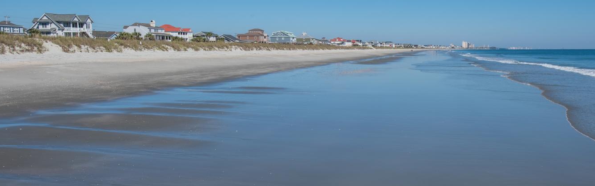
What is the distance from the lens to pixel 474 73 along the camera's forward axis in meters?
23.8

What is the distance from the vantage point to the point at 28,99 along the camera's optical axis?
1045 cm

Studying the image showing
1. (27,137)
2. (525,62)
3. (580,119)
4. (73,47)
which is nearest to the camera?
(27,137)

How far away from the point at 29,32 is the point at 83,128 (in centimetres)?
6537

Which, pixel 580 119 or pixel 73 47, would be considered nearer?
pixel 580 119

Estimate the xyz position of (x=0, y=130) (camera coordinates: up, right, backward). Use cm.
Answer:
(-53, -419, -693)

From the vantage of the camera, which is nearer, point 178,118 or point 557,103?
point 178,118

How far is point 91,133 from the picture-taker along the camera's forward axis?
6.80m

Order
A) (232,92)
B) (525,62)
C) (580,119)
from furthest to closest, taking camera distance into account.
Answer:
(525,62)
(232,92)
(580,119)

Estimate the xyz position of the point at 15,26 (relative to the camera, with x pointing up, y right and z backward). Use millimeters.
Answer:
(10060, -41984, -72761)

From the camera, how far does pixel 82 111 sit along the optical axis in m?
8.94

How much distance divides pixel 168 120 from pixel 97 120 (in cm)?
113

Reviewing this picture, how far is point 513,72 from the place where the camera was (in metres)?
25.4

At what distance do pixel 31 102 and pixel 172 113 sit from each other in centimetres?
339

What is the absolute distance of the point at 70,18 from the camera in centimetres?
7061

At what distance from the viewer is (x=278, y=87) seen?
14.6 metres

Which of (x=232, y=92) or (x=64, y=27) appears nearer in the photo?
(x=232, y=92)

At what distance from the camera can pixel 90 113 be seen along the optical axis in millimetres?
8664

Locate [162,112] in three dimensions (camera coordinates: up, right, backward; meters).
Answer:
(-0.36, -2.55, -9.06)

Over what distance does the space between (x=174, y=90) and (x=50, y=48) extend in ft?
64.7

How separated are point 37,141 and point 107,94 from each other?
5.93 m

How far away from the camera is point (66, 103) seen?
10.1 meters

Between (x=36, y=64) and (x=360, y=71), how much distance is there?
15.3 meters
